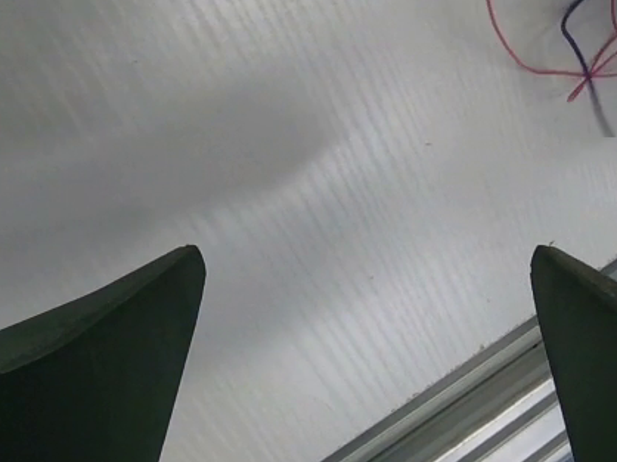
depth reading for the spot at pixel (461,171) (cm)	22.2
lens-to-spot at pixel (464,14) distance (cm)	19.9
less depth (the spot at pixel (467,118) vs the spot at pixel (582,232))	spot at pixel (467,118)
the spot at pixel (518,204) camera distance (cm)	23.6
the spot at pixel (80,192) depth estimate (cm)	18.4
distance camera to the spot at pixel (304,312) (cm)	22.3
